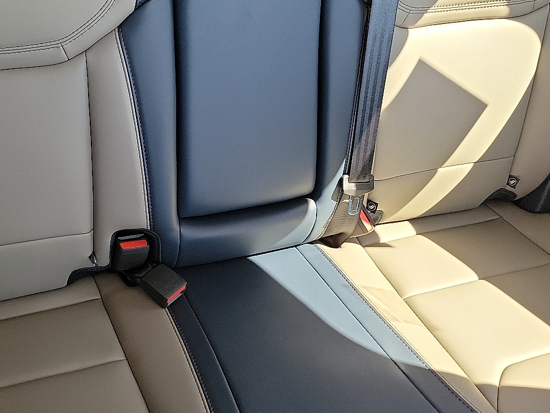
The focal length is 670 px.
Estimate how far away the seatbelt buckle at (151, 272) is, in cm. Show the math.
Edge pixels: (115, 232), (178, 296)
Physical size ≈ 13.0 cm
Apparent size = √((178 − 115)² + (296 − 232)²) = 90 px
Depth = focal length × physical size / apparent size = 670 × 13.0 / 90 = 96.8 cm
